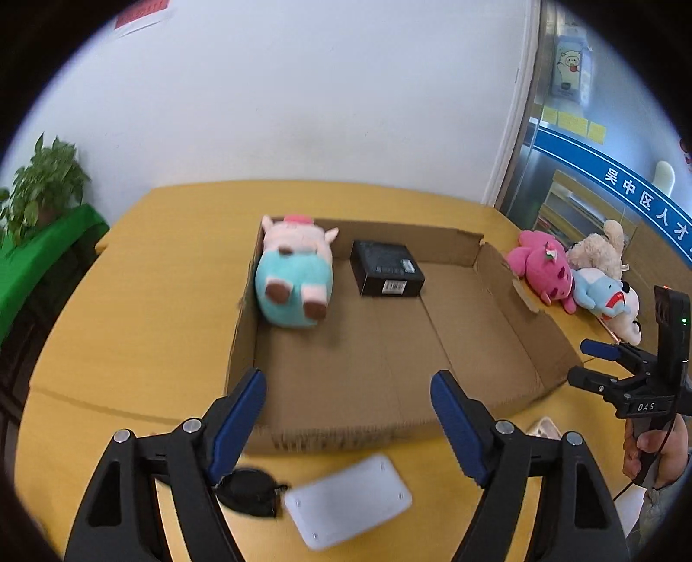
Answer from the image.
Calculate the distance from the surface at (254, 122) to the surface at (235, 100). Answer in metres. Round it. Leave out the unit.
0.10
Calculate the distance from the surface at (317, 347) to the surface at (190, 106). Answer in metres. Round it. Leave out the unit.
0.83
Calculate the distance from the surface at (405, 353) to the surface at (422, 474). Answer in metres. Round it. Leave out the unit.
0.16
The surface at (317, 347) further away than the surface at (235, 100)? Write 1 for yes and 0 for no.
0
